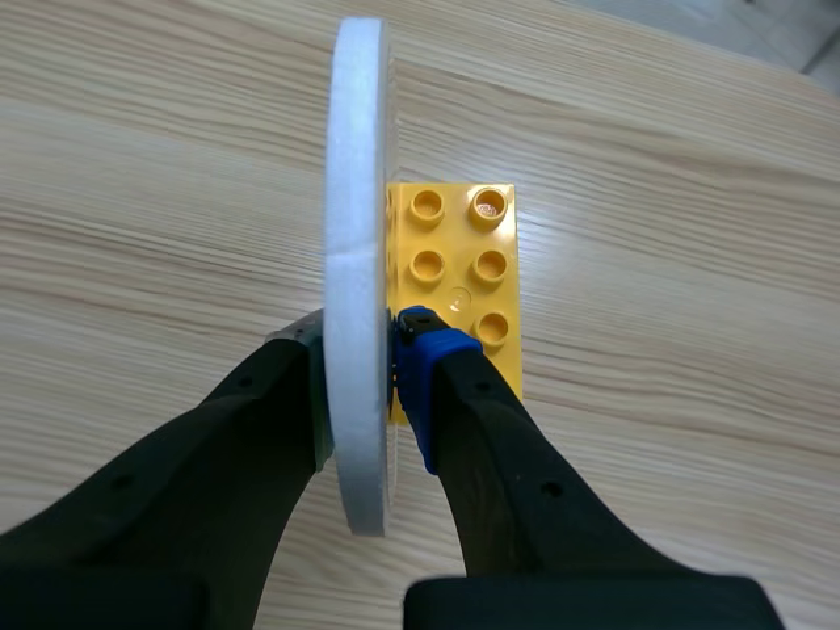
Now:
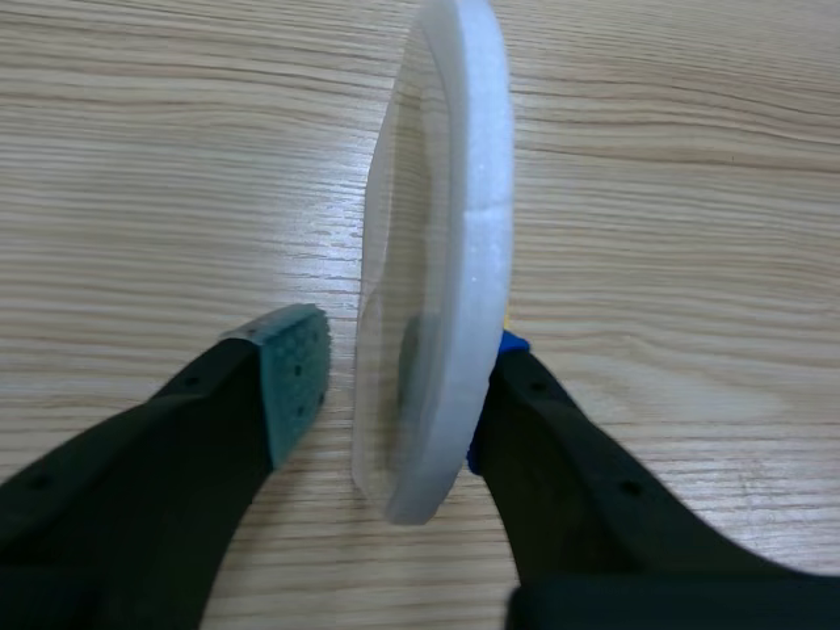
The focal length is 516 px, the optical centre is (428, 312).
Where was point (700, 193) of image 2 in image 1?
[719, 460]
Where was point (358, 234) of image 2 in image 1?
hidden
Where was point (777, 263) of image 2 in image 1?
[775, 528]
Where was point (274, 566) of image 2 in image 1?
out of view
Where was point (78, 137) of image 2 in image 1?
hidden
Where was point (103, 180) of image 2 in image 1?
hidden
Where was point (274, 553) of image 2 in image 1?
out of view
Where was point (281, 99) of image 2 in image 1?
hidden
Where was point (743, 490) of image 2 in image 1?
out of view
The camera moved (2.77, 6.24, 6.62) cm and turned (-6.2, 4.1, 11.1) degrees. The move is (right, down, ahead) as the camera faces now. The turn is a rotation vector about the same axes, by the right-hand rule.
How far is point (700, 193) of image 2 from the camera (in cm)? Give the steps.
Same point in image 1: (719, 460)
Lens distortion: small
Without the rotation = (719, 460) rotated by (6.2, -4.1, -11.1) degrees = (684, 346)
Parallax in y = 346 - 193 = 153 px
Pixels from centre = 346 - 312 = 34 px
Depth = (focal length × move down - pixels from centre × move ahead) / parallax = (516 × 6.24 - 34 × 6.62) / 153 = (3219.84 - 225.08) / 153 = 2994.76 / 153 = 19.6 cm
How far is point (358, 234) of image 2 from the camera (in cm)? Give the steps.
Same point in image 1: hidden, so can't triangulate
Estimated depth ≈ 16.3 cm
